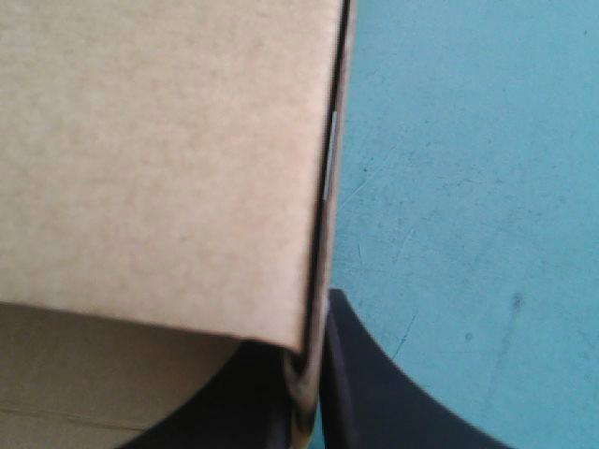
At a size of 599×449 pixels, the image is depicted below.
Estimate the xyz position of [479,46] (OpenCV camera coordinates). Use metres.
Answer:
(0.133, -0.115, 0.342)

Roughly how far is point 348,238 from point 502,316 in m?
0.099

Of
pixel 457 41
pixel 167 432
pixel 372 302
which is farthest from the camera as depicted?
pixel 457 41

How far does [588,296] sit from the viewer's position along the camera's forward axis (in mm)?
279

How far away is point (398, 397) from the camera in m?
0.073

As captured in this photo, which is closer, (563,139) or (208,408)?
(208,408)

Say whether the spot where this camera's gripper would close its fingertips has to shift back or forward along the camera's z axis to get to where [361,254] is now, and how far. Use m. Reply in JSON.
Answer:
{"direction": "forward", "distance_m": 0.159}

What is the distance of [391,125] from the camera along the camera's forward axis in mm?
315

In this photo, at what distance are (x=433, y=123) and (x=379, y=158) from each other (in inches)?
1.89

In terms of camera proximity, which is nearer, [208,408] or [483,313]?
[208,408]

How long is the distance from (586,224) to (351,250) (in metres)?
0.151

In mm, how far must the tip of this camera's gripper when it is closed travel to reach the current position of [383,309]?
159

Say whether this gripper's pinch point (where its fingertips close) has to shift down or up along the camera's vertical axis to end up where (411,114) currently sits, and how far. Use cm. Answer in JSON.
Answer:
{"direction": "up", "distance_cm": 9.3}

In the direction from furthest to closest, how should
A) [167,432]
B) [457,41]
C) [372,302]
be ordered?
[457,41] → [372,302] → [167,432]

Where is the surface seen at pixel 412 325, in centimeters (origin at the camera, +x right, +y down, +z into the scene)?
(6.6, 7.1, 26.8)

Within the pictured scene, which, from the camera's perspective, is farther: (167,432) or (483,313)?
(483,313)

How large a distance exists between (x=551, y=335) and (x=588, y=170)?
0.115 meters

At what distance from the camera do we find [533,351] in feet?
0.875

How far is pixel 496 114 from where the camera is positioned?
322 mm

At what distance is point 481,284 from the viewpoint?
0.915ft

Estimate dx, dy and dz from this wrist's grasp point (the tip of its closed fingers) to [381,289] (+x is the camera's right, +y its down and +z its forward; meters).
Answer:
(0.048, 0.019, 0.153)

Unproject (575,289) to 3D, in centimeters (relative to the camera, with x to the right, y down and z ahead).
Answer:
(16.6, 5.2, 28.1)

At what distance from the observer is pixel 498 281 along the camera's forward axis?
28.0 centimetres

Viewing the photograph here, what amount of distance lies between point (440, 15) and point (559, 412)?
0.906ft

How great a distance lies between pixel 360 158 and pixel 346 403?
24.1 centimetres

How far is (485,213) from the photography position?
11.62 inches

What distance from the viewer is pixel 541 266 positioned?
0.285m
